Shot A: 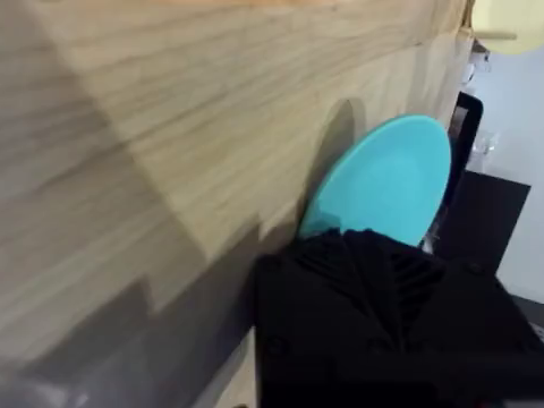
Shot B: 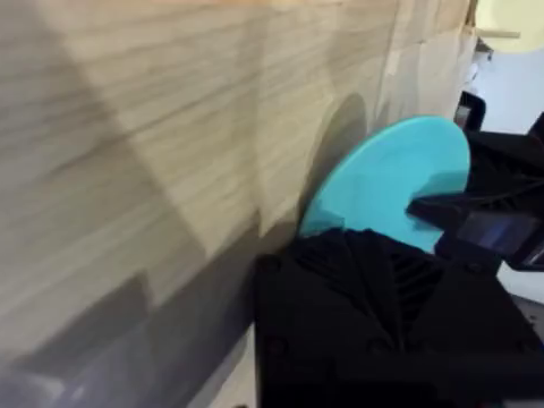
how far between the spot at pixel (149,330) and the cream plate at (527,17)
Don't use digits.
sixty-five centimetres
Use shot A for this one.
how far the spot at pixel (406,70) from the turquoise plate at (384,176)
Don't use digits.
fifteen centimetres
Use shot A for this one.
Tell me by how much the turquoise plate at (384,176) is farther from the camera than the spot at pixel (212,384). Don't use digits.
six centimetres
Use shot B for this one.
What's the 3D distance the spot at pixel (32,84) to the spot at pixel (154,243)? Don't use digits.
five centimetres
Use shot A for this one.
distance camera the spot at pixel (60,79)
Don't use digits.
six centimetres
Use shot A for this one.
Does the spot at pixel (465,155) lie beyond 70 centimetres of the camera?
yes
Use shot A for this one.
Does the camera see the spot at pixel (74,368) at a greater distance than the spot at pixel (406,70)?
no
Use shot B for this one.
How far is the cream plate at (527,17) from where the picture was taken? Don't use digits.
fifty-seven centimetres
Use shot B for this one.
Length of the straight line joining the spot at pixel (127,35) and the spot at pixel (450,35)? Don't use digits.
fifty centimetres
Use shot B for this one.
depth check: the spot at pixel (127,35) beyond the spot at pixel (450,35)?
no
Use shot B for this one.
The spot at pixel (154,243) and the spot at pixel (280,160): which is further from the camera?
the spot at pixel (280,160)
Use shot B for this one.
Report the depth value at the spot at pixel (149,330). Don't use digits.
eleven centimetres
